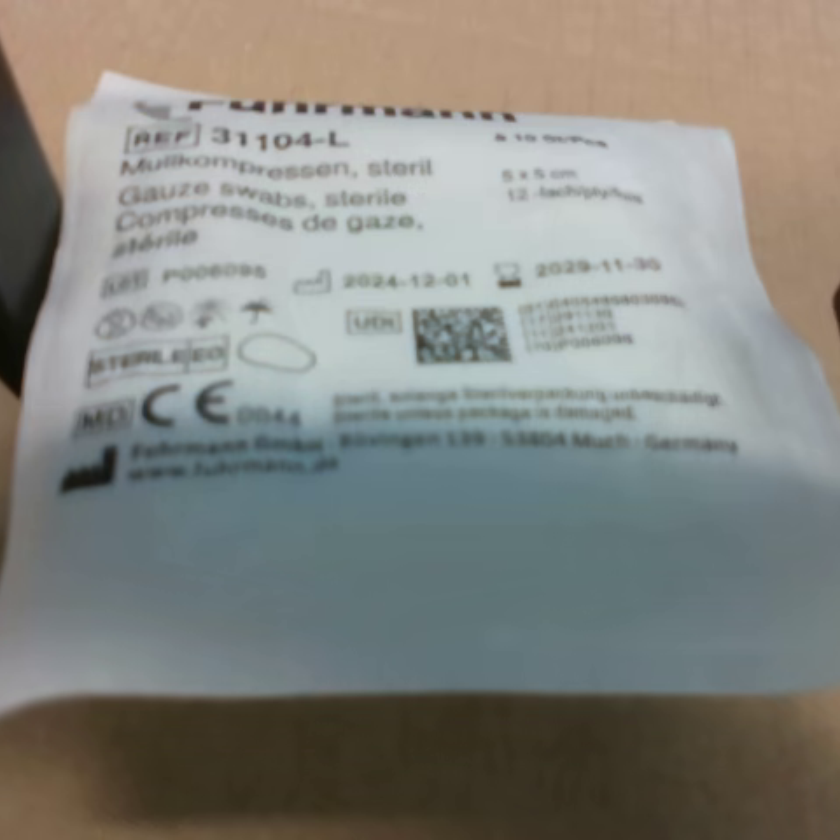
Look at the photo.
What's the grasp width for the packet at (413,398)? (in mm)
69

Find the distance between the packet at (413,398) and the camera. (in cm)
8.8

